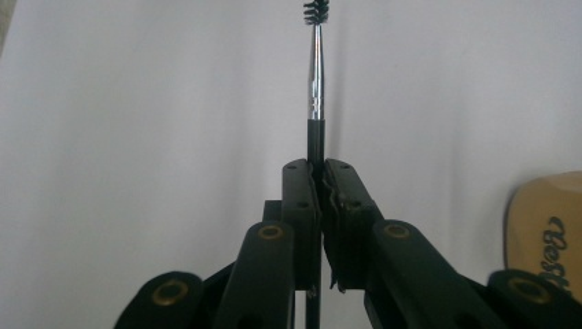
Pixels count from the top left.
(1) How far would I have to move to get from the surface at (67, 250) to the surface at (92, 156) in a straight line? Report lengths in cm. A rough figure will do. Tell me briefly.
Solution: Around 5 cm.
(2) I want to know how far the surface at (122, 267) is from the camera. Report lengths in cm. A rough figure will do. Tell me briefly.
Solution: I'd estimate 15 cm.
(3) What's the camera's distance to the surface at (67, 250)? Report lengths in cm. A rough figure will do. Tell me briefly.
Solution: 14 cm, roughly.
(4) Report the depth value at the surface at (176, 50). Report lengths in cm. A rough figure will do. Tell me briefly.
Solution: That's 16 cm.
(5) Find the distance between the surface at (382, 166) and the camera. Report lengths in cm. A rough figure will do. Tell me briefly.
Solution: Roughly 17 cm.
(6) How far is the surface at (551, 218) from me, looking through this camera? Report lengths in cm. A rough figure will do. Tell me briefly.
Solution: 14 cm from the camera.
(7) How far is the surface at (206, 150) from me, looking through this camera? Report lengths in cm. A rough figure will do. Tell me briefly.
Solution: The depth is 16 cm.
(8) So how far is the surface at (382, 166) from the surface at (122, 267)? Report lengths in cm. A rough figure will do. Tell me briefly.
Solution: It's about 15 cm.
